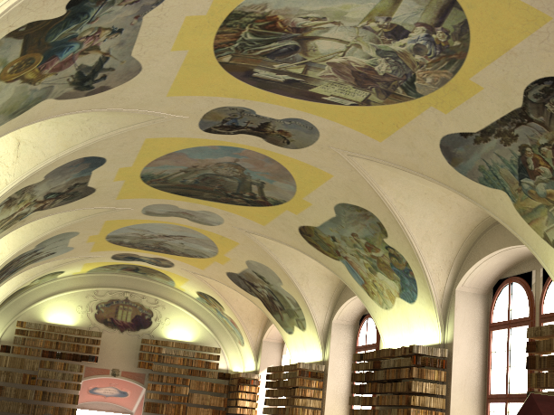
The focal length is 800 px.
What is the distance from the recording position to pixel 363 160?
16.7 m

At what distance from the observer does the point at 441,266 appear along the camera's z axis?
1877 cm

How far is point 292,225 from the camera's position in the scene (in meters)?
21.8

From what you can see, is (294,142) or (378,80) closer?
(378,80)

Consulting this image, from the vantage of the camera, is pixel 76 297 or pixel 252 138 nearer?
pixel 252 138

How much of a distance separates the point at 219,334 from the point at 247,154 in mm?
18487

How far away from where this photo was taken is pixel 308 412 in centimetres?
2521

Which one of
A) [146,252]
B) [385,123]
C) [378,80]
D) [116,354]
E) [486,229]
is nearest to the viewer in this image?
[378,80]

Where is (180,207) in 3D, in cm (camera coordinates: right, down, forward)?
(-276, 0, 2291)

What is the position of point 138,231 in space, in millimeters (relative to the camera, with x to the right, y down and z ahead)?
(-4525, 767, 26068)

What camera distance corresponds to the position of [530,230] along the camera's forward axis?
48.6 feet

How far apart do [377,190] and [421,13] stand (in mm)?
6605

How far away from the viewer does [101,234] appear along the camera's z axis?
2615 cm

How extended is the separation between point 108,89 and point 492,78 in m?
6.19

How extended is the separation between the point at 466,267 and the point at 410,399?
329cm

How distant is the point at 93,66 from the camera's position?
476 inches

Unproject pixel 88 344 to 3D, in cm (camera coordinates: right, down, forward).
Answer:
(-773, 560, 3267)

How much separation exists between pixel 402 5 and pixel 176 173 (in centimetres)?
955

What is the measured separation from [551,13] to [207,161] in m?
9.72

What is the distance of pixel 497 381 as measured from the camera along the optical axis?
18.1 metres

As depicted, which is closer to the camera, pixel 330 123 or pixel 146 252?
pixel 330 123

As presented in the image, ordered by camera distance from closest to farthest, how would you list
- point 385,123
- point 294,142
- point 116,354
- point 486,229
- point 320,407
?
1. point 385,123
2. point 294,142
3. point 486,229
4. point 320,407
5. point 116,354

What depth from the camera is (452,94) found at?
13170mm
